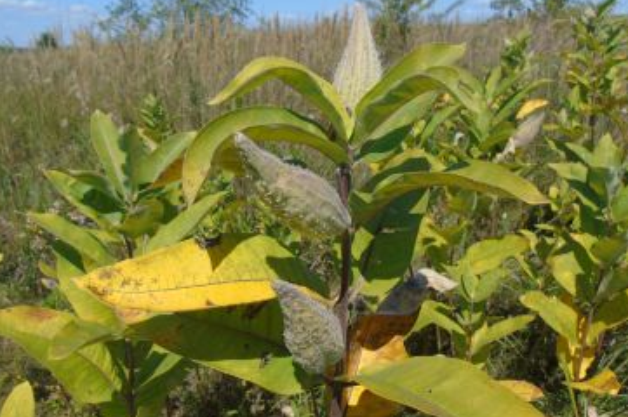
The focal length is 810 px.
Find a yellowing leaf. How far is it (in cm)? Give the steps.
Location: (199, 275)
Edge pixels: (79, 285), (303, 266)
Size in the image = sqrt((303 - 79)^2 + (285 - 266)^2) = 225 px
Physical size ≈ 15.4 cm
Depth = focal length * physical size / size in the image = 810 * 15.4 / 225 = 55.4 cm
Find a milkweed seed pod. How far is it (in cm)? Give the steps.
Location: (293, 191)
Edge pixels: (235, 145), (343, 231)
Size in the image = sqrt((343 - 235)^2 + (231 - 145)^2) = 138 px
Physical size ≈ 8.9 cm
Depth = focal length * physical size / size in the image = 810 * 8.9 / 138 = 52.2 cm
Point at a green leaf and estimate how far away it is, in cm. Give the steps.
Location: (453, 179)
Edge pixels: (352, 198), (533, 185)
Size in the image = sqrt((533 - 352)^2 + (198 - 185)^2) = 181 px
Physical size ≈ 11.7 cm
Depth = focal length * physical size / size in the image = 810 * 11.7 / 181 = 52.4 cm
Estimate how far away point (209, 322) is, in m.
0.60
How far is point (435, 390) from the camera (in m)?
0.52
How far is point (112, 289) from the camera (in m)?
0.54
